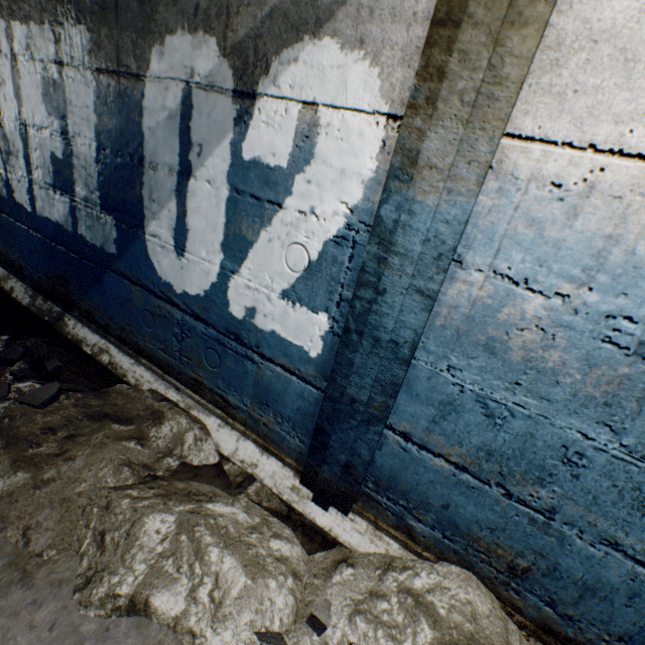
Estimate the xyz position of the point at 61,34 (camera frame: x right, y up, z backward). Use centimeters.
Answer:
(-126, 139, -155)

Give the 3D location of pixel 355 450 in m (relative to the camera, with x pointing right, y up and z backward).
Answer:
(0.13, -0.51, -1.28)

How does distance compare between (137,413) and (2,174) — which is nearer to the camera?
(137,413)

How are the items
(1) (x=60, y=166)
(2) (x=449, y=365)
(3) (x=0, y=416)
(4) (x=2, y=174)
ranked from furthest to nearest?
(4) (x=2, y=174), (1) (x=60, y=166), (3) (x=0, y=416), (2) (x=449, y=365)

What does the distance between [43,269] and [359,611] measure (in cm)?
280

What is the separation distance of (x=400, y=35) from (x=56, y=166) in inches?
79.8

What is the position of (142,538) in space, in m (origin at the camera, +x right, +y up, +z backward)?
(-0.65, -0.78, -1.16)

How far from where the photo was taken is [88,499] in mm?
1273

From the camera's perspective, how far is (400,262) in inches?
38.3

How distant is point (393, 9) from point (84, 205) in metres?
1.84

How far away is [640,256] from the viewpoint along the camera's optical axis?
75cm

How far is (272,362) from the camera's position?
143 cm

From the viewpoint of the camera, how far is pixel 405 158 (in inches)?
35.9

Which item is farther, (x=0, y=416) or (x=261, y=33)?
(x=0, y=416)

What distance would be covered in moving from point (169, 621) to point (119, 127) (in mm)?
2007

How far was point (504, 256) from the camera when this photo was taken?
0.89m

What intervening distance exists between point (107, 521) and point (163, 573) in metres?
0.31

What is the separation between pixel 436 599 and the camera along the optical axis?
1.15 metres

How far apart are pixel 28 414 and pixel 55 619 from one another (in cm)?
91

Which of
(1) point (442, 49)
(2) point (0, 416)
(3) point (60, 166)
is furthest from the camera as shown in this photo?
(3) point (60, 166)

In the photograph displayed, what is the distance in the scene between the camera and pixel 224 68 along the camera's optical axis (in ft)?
3.83

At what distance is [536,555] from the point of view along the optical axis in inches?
41.9

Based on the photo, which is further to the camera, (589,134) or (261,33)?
(261,33)
